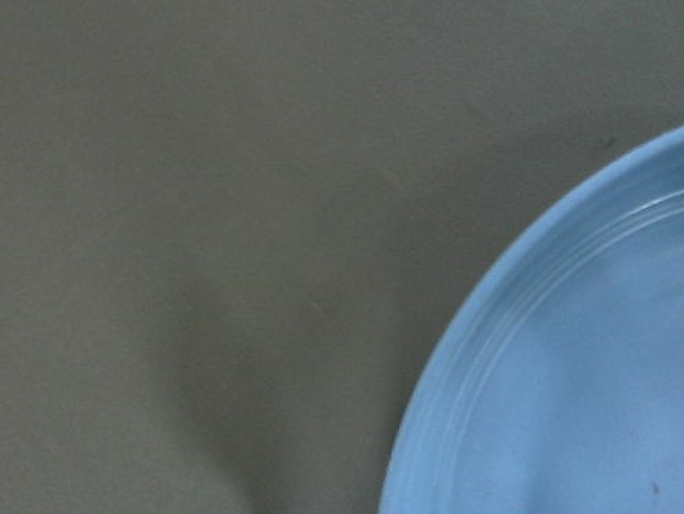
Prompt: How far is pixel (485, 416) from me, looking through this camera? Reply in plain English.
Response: As far as I can tell, pixel (485, 416) is 14.9 centimetres from the camera.

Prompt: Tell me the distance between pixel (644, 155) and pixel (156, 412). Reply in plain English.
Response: Pixel (644, 155) and pixel (156, 412) are 12.7 centimetres apart.

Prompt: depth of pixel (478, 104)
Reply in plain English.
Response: The distance from the camera to pixel (478, 104) comes out to 15.3 centimetres.

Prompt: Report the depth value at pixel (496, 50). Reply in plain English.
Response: The z-distance from the camera to pixel (496, 50) is 15.3 centimetres.

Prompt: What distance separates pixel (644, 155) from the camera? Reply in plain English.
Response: The distance between the lens and pixel (644, 155) is 14.3 centimetres.

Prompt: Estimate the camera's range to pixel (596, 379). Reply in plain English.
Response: Pixel (596, 379) appears at a camera distance of 15.5 centimetres.

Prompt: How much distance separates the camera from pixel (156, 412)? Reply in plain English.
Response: The picture puts pixel (156, 412) at a depth of 15.1 centimetres.

